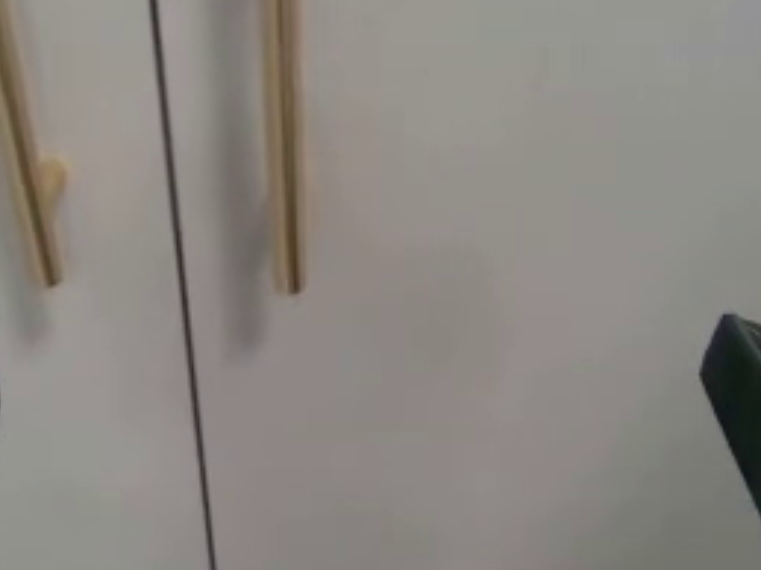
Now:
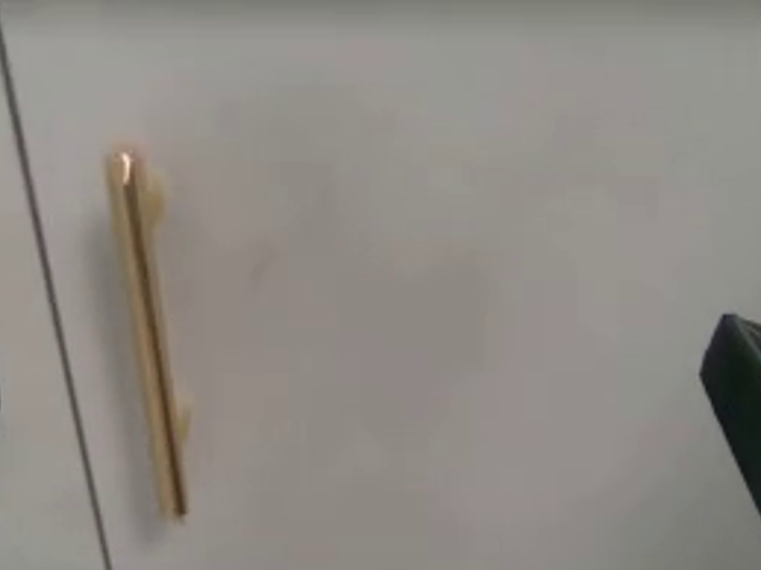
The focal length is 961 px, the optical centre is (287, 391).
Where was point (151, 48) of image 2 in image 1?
out of view
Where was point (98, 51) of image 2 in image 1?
out of view
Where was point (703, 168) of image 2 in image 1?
out of view
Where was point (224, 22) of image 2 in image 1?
out of view
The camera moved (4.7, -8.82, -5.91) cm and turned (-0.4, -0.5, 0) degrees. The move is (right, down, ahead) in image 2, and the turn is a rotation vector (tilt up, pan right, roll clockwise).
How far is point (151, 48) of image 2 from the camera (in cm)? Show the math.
Match in image 1: out of view, so can't triangulate
Depth ≈ 25.9 cm
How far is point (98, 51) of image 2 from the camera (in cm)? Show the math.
Match in image 1: out of view, so can't triangulate
Depth ≈ 26.1 cm
